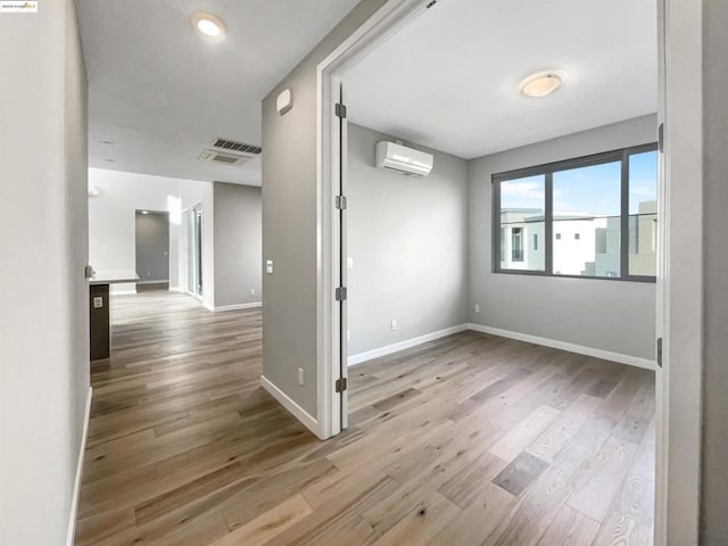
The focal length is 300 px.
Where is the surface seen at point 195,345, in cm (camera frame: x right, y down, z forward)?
(-229, 98, 411)

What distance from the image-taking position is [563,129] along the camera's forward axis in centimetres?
359

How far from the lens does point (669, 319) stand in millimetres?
749

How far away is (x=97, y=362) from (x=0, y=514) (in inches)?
145

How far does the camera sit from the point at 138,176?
871 centimetres

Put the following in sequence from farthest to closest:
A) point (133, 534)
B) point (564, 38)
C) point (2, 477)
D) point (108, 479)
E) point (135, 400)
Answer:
1. point (135, 400)
2. point (564, 38)
3. point (108, 479)
4. point (133, 534)
5. point (2, 477)

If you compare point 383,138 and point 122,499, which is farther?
point 383,138

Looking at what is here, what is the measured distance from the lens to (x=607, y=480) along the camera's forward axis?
5.51 ft

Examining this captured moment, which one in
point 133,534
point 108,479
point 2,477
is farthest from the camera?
point 108,479

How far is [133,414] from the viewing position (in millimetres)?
2342

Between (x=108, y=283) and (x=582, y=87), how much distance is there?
17.5ft

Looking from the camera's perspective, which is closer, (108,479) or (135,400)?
(108,479)

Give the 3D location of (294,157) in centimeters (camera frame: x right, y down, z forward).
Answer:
(-53, -87, 229)

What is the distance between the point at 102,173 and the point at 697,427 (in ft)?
36.5

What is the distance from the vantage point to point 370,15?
166 cm

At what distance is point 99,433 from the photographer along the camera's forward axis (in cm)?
209

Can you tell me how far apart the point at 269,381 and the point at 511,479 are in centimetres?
199

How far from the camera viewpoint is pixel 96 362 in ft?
11.3

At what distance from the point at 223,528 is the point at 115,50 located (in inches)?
118

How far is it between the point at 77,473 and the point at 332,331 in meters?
1.52

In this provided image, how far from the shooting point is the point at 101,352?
3520mm

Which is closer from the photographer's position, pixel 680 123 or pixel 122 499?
pixel 680 123

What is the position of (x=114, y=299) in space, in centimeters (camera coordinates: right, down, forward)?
(-633, 68, 769)
